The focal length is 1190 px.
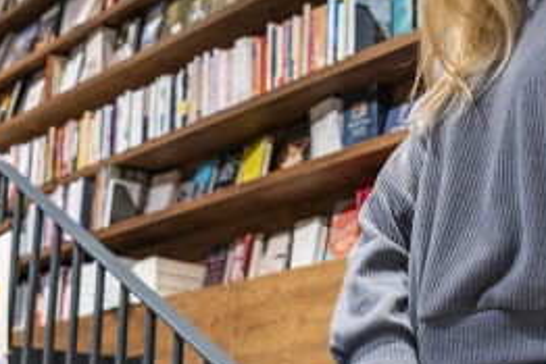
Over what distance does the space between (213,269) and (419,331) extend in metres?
2.85

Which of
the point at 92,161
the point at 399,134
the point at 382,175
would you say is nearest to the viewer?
the point at 382,175

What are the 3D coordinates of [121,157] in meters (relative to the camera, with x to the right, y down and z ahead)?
(-0.53, -0.09, 4.18)

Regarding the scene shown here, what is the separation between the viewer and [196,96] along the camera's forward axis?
3927 millimetres

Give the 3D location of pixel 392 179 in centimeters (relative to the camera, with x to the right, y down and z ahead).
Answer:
(12, 0, 119)

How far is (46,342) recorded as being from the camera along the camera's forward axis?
8.62 ft

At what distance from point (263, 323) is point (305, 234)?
13.8 inches

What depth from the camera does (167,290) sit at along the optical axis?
12.4 feet

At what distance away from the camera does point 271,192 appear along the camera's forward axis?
355 centimetres

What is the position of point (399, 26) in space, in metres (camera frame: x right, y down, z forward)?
(0.34, -0.42, 3.20)

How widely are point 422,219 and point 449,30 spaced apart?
8.3 inches

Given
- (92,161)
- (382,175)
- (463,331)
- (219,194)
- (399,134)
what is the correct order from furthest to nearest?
(92,161)
(219,194)
(399,134)
(382,175)
(463,331)

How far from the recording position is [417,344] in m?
1.05

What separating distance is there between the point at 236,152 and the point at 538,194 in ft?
9.78

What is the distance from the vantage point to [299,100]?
3.51 metres

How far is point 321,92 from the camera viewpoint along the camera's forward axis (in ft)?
11.3

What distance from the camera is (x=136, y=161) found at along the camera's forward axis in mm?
4197

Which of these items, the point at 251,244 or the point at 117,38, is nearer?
the point at 251,244

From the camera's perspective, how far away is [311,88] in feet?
11.1

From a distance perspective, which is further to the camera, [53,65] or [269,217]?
[53,65]

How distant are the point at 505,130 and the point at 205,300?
101 inches

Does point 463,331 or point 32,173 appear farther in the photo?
point 32,173

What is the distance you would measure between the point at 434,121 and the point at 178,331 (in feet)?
3.93
